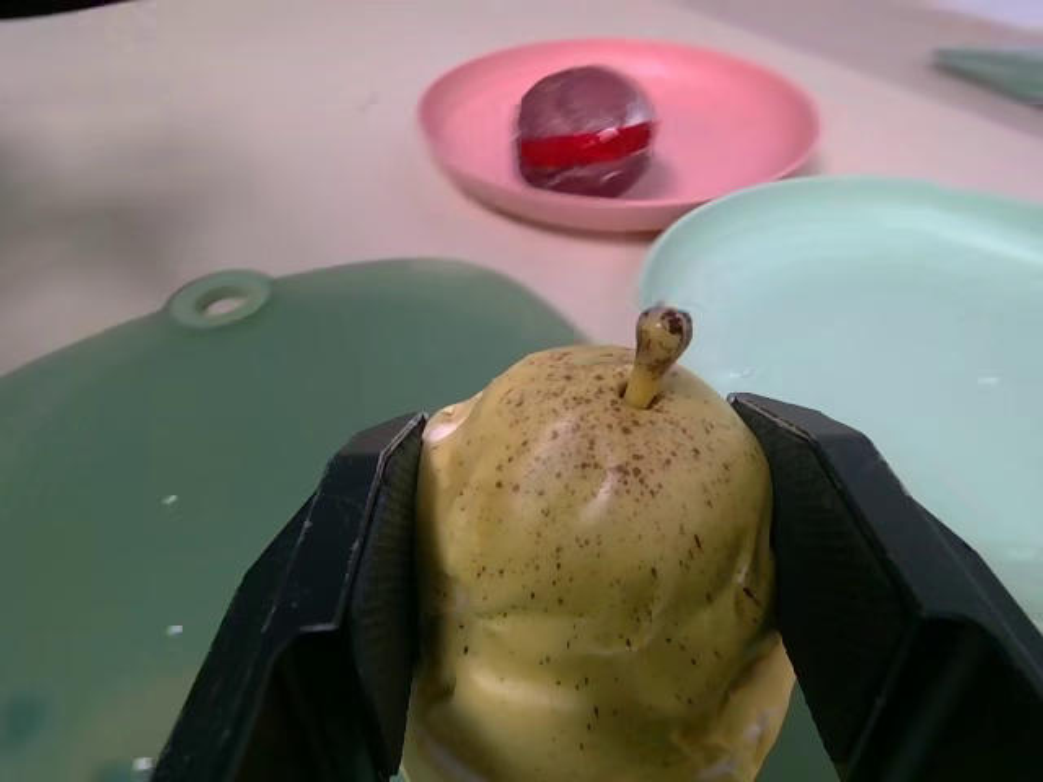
- the round reddish-purple fruit span across: 6 centimeters
- which nearer the round reddish-purple fruit vs the pear: the pear
- line length the pear at (595, 566) to the round reddish-purple fruit at (584, 137): 23 centimeters
